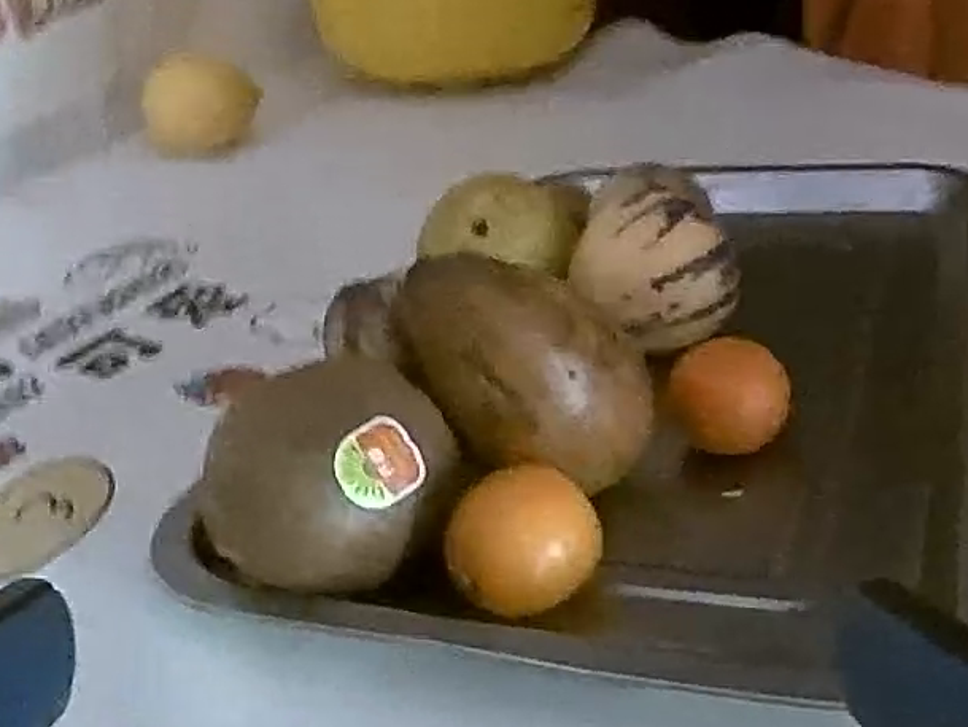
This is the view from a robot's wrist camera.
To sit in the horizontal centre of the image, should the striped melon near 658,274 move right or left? left
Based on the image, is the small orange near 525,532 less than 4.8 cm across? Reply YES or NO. YES
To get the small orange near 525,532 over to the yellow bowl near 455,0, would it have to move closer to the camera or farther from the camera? farther
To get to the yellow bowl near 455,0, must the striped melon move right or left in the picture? left
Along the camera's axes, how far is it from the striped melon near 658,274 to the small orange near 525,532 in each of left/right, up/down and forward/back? left: 4.6 cm, down: 5.9 cm, back: 9.5 cm
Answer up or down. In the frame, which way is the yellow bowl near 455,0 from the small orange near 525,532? up
